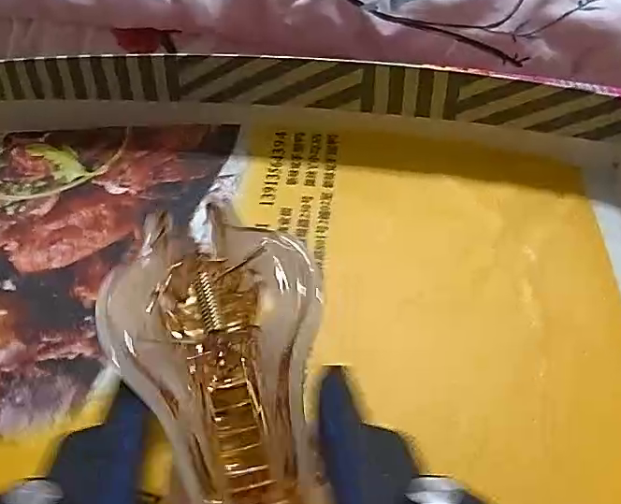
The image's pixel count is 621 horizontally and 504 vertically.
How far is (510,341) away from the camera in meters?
0.163

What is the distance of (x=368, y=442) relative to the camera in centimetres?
9.2

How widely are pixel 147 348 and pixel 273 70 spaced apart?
4.78 inches

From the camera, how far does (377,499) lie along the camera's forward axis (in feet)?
0.260

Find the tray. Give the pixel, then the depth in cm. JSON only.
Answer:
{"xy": [327, 85], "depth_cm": 19.8}

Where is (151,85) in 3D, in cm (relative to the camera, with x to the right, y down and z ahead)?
(-5.9, -6.3, 20.6)

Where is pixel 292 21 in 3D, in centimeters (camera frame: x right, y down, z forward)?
(-1.1, -18.8, 44.6)

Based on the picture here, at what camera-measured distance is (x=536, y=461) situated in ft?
0.463

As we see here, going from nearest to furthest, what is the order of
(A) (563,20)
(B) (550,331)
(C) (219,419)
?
(C) (219,419)
(B) (550,331)
(A) (563,20)

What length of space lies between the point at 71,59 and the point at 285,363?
15.6cm

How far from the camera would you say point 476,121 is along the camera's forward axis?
0.652 feet

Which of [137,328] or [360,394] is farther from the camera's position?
[360,394]

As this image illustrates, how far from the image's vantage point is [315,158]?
0.209m

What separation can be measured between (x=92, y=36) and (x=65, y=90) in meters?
0.351

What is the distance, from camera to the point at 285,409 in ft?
0.358

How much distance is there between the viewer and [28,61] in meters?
0.201

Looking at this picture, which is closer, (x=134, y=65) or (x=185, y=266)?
(x=185, y=266)

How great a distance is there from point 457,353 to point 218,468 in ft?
0.266
